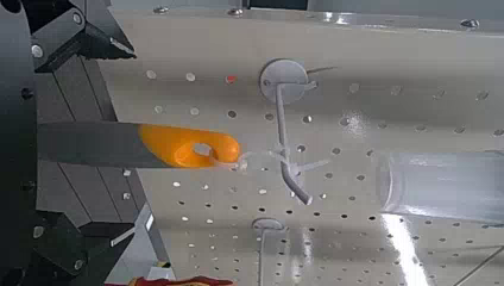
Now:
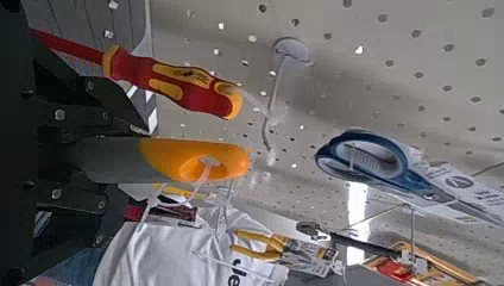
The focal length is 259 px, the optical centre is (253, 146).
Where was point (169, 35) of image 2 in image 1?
[172, 232]
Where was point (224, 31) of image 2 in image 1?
[212, 223]
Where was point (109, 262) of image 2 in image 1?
out of view
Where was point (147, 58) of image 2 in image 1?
[159, 282]
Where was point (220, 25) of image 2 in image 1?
[208, 221]
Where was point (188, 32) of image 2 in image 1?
[186, 228]
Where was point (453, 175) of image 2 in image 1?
out of view
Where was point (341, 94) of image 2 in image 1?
[320, 240]
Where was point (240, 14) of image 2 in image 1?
[220, 213]
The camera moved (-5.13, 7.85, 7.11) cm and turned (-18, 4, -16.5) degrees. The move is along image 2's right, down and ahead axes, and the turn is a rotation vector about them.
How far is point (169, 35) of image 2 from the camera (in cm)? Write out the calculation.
Match in image 1: (172, 232)
Lens distortion: small
Without the rotation = (172, 232) rotated by (18, -4, 16.5) degrees = (146, 121)
Parallax in y = 121 - 35 = 86 px
Pixels from centre = 121 - 146 = -25 px
Depth = (focal length * move down - pixels from centre * move ahead) / parallax = (259 * 7.85 - (-25) * 7.11) / 86 = (2033.15 - (-177.75)) / 86 = 2210.9 / 86 = 25.7 cm
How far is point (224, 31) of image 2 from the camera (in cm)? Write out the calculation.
Match in image 1: (212, 223)
Lens distortion: small
Without the rotation = (212, 223) rotated by (18, -4, 16.5) degrees = (187, 124)
Parallax in y = 124 - 31 = 93 px
Pixels from centre = 124 - 146 = -22 px
Depth = (focal length * move down - pixels from centre * move ahead) / parallax = (259 * 7.85 - (-22) * 7.11) / 93 = (2033.15 - (-156.42)) / 93 = 2189.57 / 93 = 23.5 cm
